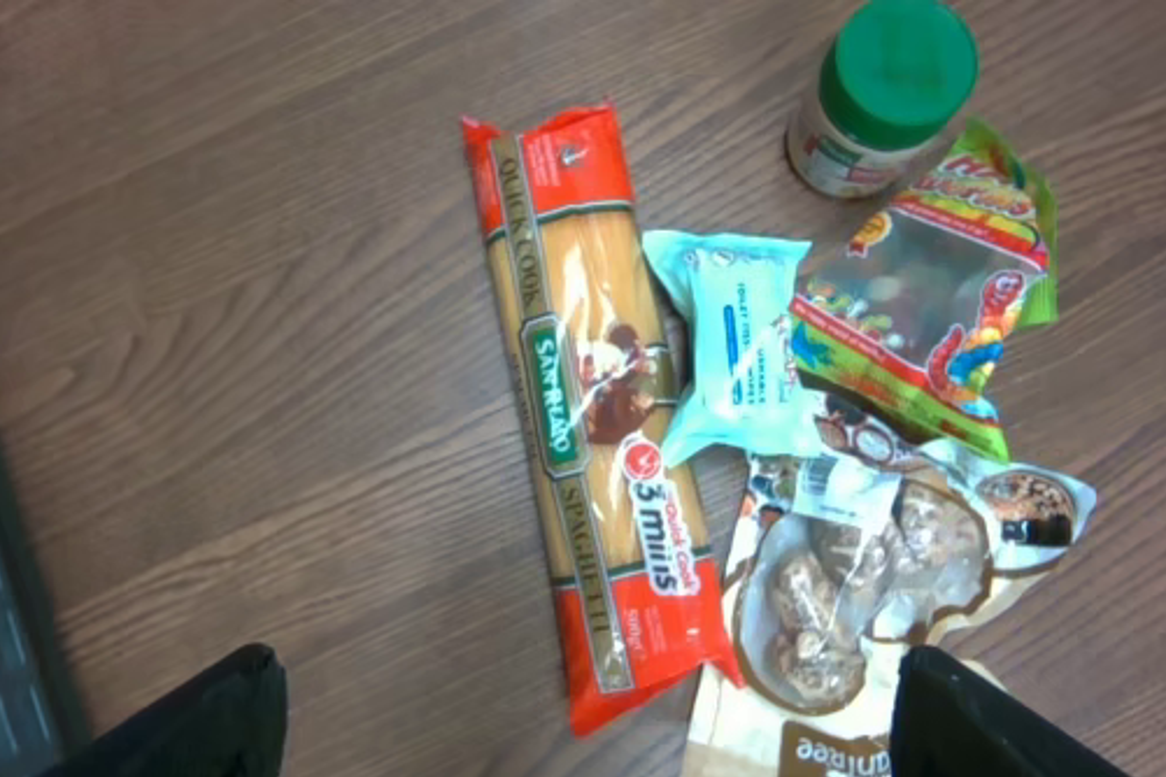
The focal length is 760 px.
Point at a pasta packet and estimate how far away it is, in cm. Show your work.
Position in the image: (634, 571)
Edges: (549, 123), (653, 697)
Size in pixels = sqrt((653 - 549)^2 + (697 - 123)^2) = 583 px
Actual size: about 28.8 cm
Depth = focal length * actual size / size in pixels = 760 * 28.8 / 583 = 37.5 cm
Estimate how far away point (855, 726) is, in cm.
35.3
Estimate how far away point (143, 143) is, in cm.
42.7
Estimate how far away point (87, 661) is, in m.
0.390
